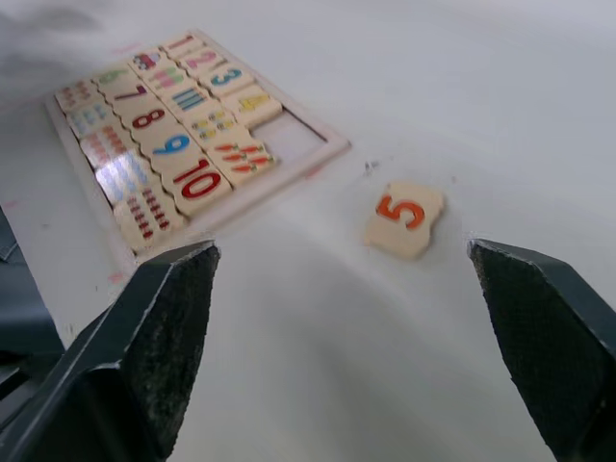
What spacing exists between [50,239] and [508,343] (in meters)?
0.211

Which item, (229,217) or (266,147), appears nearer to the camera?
(229,217)

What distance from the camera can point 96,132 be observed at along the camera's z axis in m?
0.239

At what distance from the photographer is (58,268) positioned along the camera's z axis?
180mm

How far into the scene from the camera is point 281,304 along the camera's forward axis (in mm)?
151

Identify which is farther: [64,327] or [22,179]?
[22,179]

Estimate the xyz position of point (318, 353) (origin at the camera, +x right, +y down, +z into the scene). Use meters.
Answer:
(0.005, 0.046, 0.136)

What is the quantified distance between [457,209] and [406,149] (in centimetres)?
4.5

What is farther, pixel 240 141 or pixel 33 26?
pixel 33 26

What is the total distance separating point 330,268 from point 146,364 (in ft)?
0.339

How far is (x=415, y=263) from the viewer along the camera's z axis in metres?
0.153

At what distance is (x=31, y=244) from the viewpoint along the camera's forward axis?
0.633 ft

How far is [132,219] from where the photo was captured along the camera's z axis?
18.8 centimetres

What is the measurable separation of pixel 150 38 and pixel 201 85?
0.111 meters

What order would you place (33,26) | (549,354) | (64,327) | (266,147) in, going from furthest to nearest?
1. (33,26)
2. (266,147)
3. (64,327)
4. (549,354)

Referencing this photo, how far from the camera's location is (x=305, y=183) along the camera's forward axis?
0.189 m

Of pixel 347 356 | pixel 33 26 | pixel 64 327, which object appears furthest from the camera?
pixel 33 26

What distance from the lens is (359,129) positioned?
0.208 meters

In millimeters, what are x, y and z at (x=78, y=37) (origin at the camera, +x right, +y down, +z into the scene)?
(-209, -178, 342)

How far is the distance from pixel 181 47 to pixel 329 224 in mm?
213

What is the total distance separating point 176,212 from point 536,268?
0.514ft

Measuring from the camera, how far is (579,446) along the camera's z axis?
0.063 metres

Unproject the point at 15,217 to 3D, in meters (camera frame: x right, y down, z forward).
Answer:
(-0.162, -0.006, 0.208)
